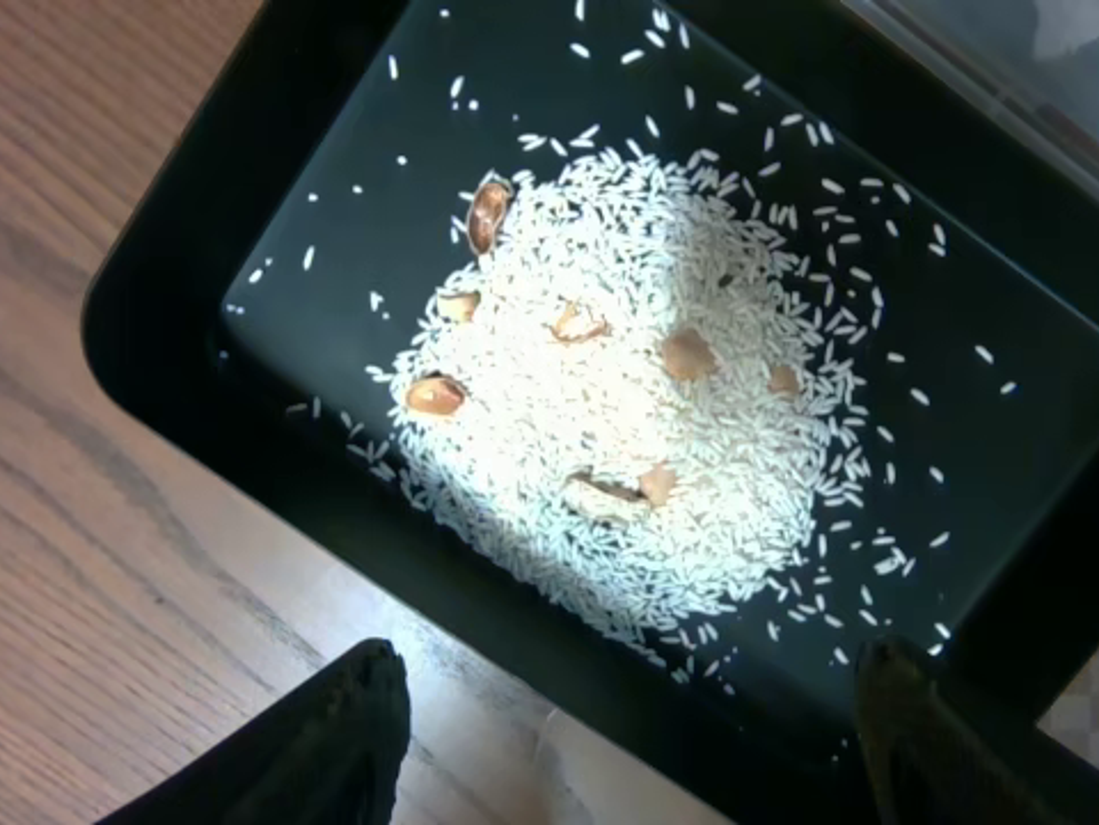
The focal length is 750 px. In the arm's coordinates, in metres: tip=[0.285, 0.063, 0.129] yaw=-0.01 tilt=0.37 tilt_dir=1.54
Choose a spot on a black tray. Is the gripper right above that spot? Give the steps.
Black tray: pixel (1090, 459)
Going straight down, the gripper lands at: (619, 485)
Error right in the picture ≈ 0.147 m
Error up in the picture ≈ 0.009 m
Picture right, in the arm's axes = (cos(yaw), sin(yaw)) = (cos(-0.01), sin(-0.01)) = (1.000, -0.010)
Picture up, in the arm's axes = (-sin(yaw), cos(yaw)) = (0.010, 1.000)
Move = error right · picture right + error up · picture up = 0.147 · (1.000, -0.010) + 0.009 · (0.010, 1.000) = (0.147, 0.008) m
Target = tip + move = (0.285, 0.063) + (0.147, 0.008) = (0.432, 0.071) m
Distance to move = √(0.147² + 0.008²) = 0.147 m
Lined up (within 0.02 m)? 0.147 ≥ 0.02, so no
